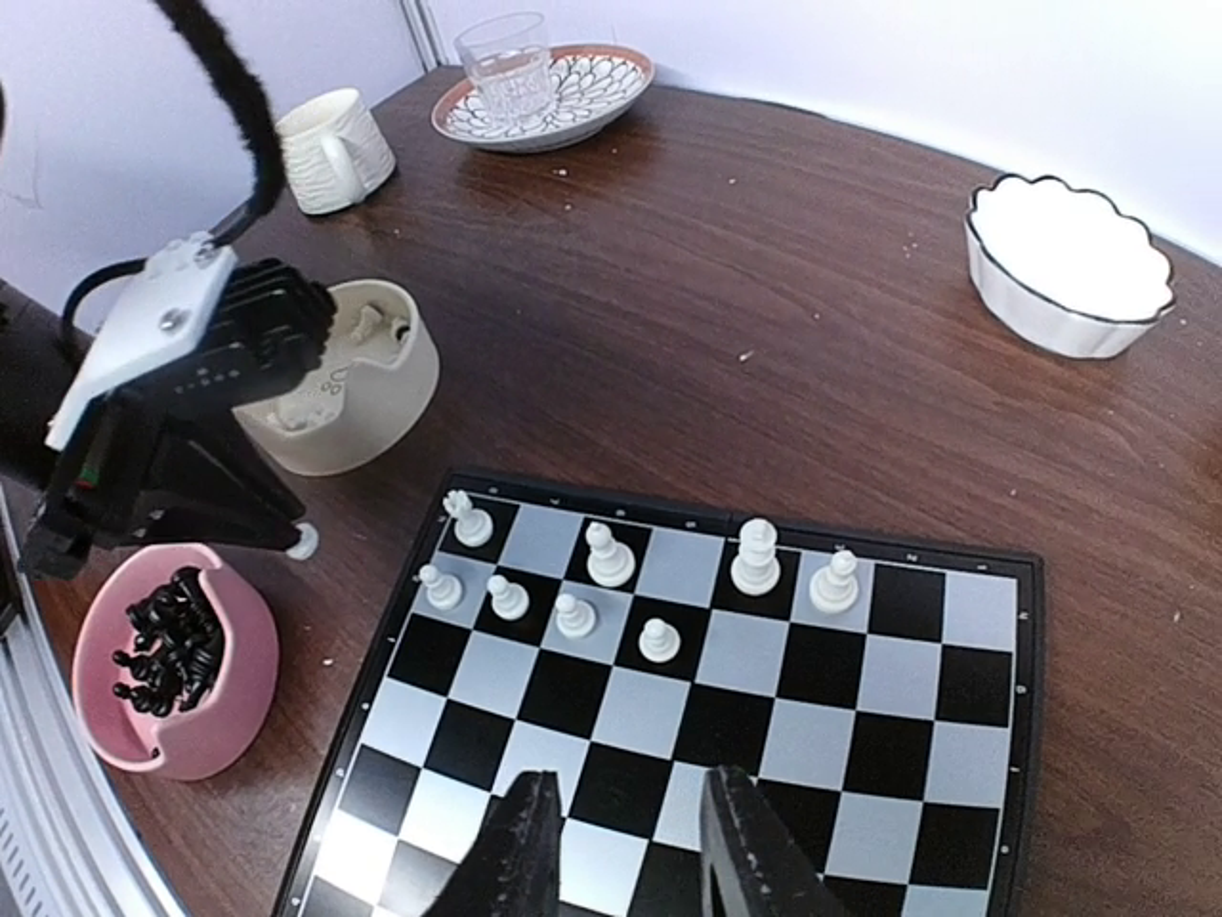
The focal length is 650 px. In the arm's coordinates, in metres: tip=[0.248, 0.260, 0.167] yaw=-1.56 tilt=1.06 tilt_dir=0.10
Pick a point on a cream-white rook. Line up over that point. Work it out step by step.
Cream-white rook: at (613, 564)
Going straight down, the gripper lands at: (695, 836)
Gap right in the picture ~ -0.027 m
Gap up in the picture ~ 0.108 m
Picture right, in the arm's axes = (cos(yaw), sin(yaw)) = (cos(-1.56), sin(-1.56)) = (0.011, -1.000)
Picture up, in the arm's axes = (-sin(yaw), cos(yaw)) = (1.000, 0.011)
Move = gap right * picture right + gap up * picture up = -0.027 * (0.011, -1.000) + 0.108 * (1.000, 0.011) = (0.108, 0.028) m
Target = tip + move = (0.248, 0.260) + (0.108, 0.028) = (0.356, 0.288) m
Distance to move = sqrt(0.108**2 + 0.028**2) = 0.112 m
Lined up before moving (within 0.02 m)? 0.112 >= 0.02, so no
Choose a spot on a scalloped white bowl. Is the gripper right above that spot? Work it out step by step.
Scalloped white bowl: at (1066, 268)
Going straight down, the gripper lands at: (695, 836)
Gap right in the picture ~ 0.267 m
Gap up in the picture ~ 0.284 m
Picture right, in the arm's axes = (cos(yaw), sin(yaw)) = (cos(-1.56), sin(-1.56)) = (0.011, -1.000)
Picture up, in the arm's axes = (-sin(yaw), cos(yaw)) = (1.000, 0.011)
Move = gap right * picture right + gap up * picture up = 0.267 * (0.011, -1.000) + 0.284 * (1.000, 0.011) = (0.287, -0.264) m
Target = tip + move = (0.248, 0.260) + (0.287, -0.264) = (0.535, -0.004) m
Distance to move = sqrt(0.287**2 + (-0.264)**2) = 0.390 m
Lined up (within 0.02 m)? 0.390 >= 0.02, so no
